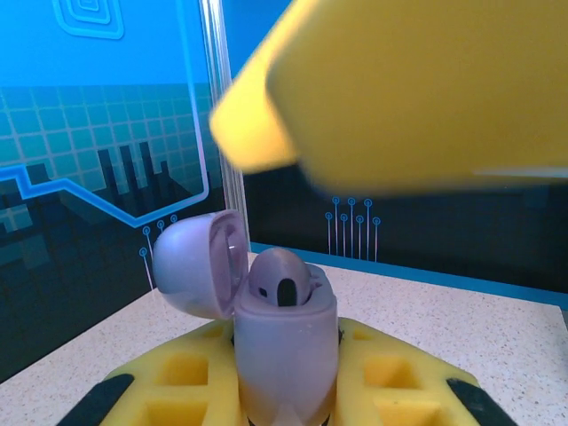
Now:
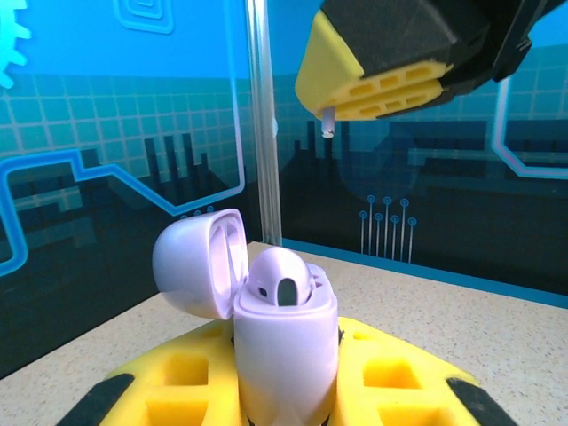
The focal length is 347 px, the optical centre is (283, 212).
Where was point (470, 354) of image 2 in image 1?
[433, 351]
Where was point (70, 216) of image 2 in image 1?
[19, 237]
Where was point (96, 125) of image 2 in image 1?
[42, 139]
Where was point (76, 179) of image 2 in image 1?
[23, 197]
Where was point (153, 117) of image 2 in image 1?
[106, 127]
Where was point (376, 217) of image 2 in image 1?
[342, 218]
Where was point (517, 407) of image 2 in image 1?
hidden
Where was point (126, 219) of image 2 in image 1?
[82, 235]
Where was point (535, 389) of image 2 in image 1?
[491, 381]
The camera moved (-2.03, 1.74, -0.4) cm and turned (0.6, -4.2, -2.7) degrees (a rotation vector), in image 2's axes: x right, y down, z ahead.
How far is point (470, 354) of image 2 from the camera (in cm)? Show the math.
Match in image 1: (433, 351)
Lens distortion: small
Without the rotation = (433, 351) rotated by (-0.6, 4.2, 2.7) degrees = (458, 368)
Parallax in y = 368 - 354 = 14 px
Pixels from centre = 368 - 212 = 156 px
Depth = (focal length * move down - pixels from centre * move ahead) / parallax = (347 * 1.74 - 156 * (-0.4)) / 14 = (603.78 - (-62.4)) / 14 = 666.18 / 14 = 47.6 cm
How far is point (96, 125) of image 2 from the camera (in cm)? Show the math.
Match in image 1: (42, 139)
Lens distortion: small
Without the rotation = (42, 139) rotated by (-0.6, 4.2, 2.7) degrees = (82, 136)
Parallax in x = 82 - 96 = -14 px
Pixels from centre = 82 - 283 = -201 px
Depth = (focal length * move right - pixels from centre * move ahead) / parallax = (347 * (-2.03) - (-201) * (-0.4)) / (-14) = (-704.41 - 80.4) / (-14) = -784.81 / (-14) = 56.1 cm
